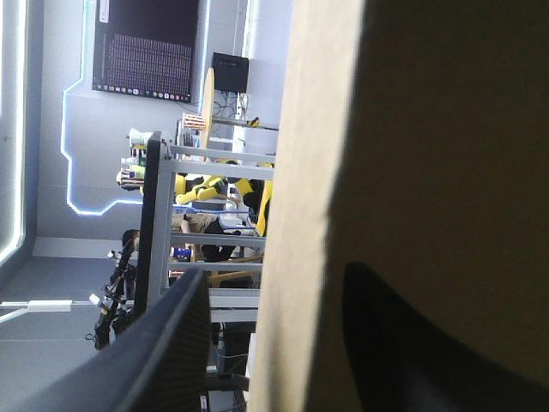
1. Roughly how far is the spot at 176,59 from the spot at 159,49 in the actual scene?
That's roughly 29 centimetres.
2. How much distance separates the camera from the spot at 176,13?
I'd say 671 centimetres.
3. Check whether the distance from the camera to the spot at 159,49 exceeds 1000 centimetres. (Y/N)
N
4. depth check: the spot at 84,378 beyond the spot at 102,299? (Y/N)
N
5. Estimate depth: the spot at 98,151.
That's 686 centimetres.
